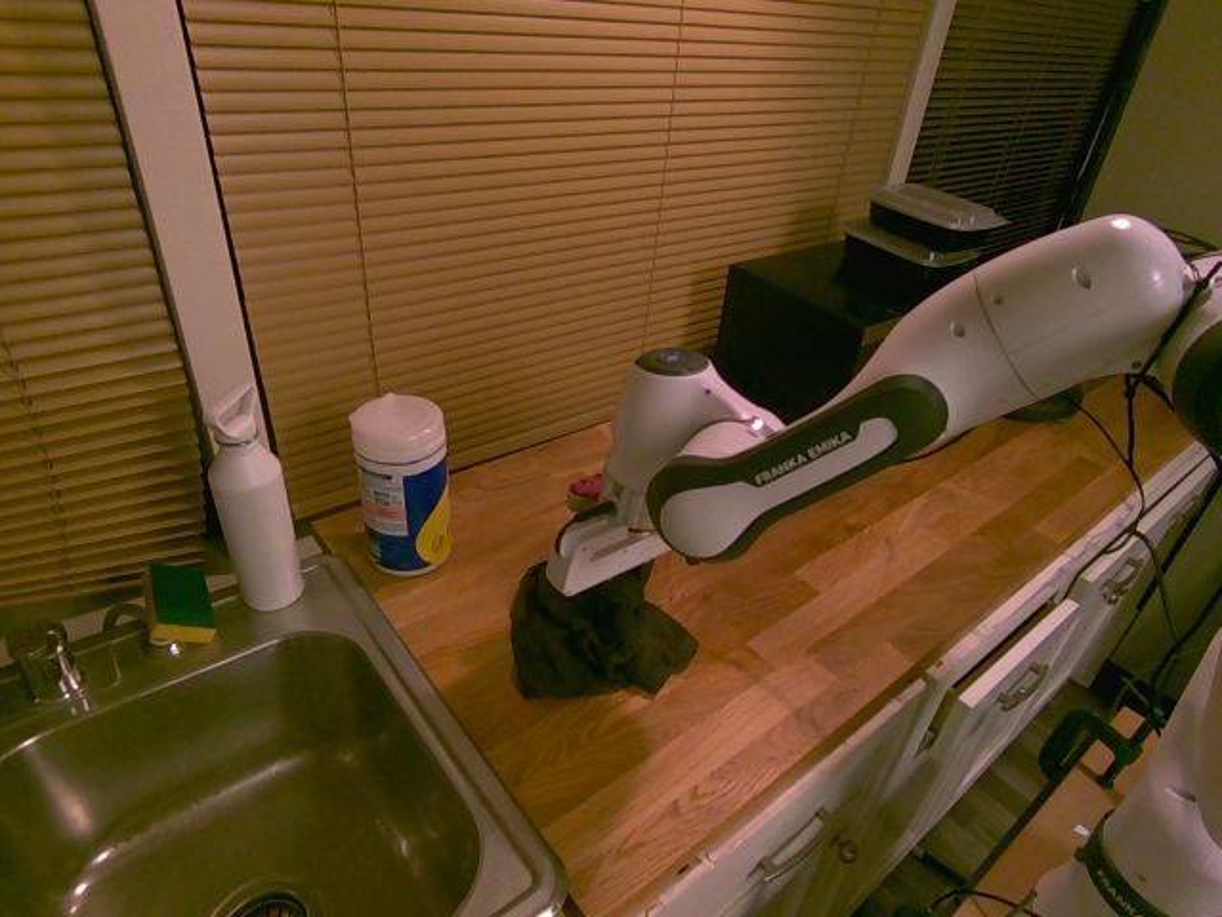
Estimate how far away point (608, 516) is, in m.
0.79
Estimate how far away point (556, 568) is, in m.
0.80
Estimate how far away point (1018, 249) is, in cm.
54.6
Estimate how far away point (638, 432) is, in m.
0.72
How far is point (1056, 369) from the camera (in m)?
0.53
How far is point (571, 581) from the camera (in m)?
0.78
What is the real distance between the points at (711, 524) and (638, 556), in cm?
22.4
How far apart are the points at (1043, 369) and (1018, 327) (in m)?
0.04
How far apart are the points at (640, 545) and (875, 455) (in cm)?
32.5
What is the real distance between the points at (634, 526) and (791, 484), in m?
0.24
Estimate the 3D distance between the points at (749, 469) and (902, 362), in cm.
13.8
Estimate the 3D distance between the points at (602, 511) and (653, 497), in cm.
12.3
